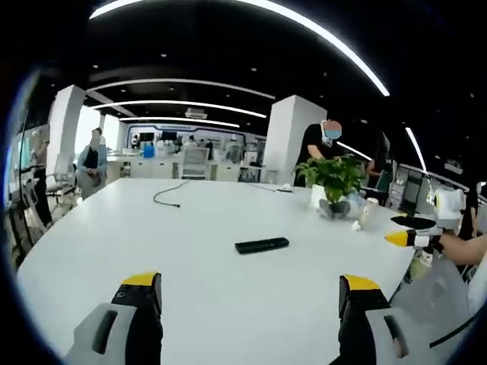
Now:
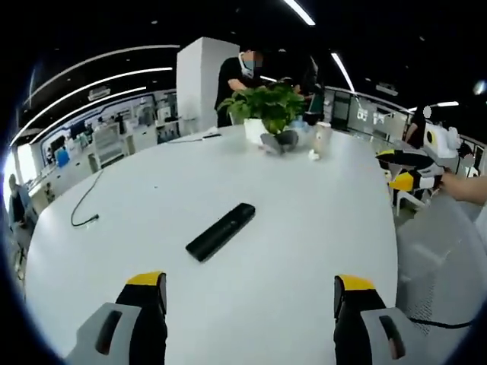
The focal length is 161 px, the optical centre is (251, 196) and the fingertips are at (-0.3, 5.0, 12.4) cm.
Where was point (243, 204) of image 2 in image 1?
[283, 238]
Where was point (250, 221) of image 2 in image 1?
[283, 248]
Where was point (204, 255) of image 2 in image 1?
[244, 251]
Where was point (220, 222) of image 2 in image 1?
[263, 241]
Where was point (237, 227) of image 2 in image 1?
[272, 247]
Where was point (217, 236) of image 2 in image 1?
[257, 246]
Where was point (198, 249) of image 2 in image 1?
[242, 248]
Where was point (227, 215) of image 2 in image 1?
[270, 239]
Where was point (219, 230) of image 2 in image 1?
[260, 244]
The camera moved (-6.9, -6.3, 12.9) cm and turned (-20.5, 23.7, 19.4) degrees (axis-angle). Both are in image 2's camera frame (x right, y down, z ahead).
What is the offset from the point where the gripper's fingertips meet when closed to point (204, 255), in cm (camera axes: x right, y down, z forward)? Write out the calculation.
In image 1: (244, 251)
Lens distortion: small
Corrected for the turn = (244, 251) rotated by (20.5, -23.7, -19.4) degrees = (185, 205)
Shift in y = 205 - 255 = -50 px
Pixels from centre = 205 - 196 = 9 px
Depth = (focal length * move down - pixels from centre * move ahead) / shift = (161 * (-6.3) - 9 * 12.9) / (-50) = (-1014.3 - 116.1) / (-50) = -1130.4 / (-50) = 22.6 cm
Right of the camera ≈ -7.2 cm
Down from the camera ≈ 8.9 cm
From the fingertips = (right, down, depth) - fingertips = (-7.2, 8.9, 22.6) - (-0.3, 5.0, 12.4) = (-6.9, 3.9, 10.2) cm
Between the fingers? no
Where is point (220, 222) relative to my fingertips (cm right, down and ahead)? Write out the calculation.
In image 1: (263, 241)
Lens distortion: small
Corrected for the turn = (263, 241) rotated by (20.5, -23.7, -19.4) degrees = (200, 188)
Shift in y = 188 - 222 = -34 px
Pixels from centre = 188 - 196 = -8 px
Depth = (focal length * move down - pixels from centre * move ahead) / shift = (161 * (-6.3) - (-8) * 12.9) / (-34) = (-1014.3 - (-103.2)) / (-34) = -911.1 / (-34) = 26.8 cm
Right of the camera ≈ -5.3 cm
Down from the camera ≈ 4.4 cm
From the fingertips = (right, down, depth) - fingertips = (-5.3, 4.4, 26.8) - (-0.3, 5.0, 12.4) = (-5.0, -0.6, 14.4) cm
Between the fingers? no
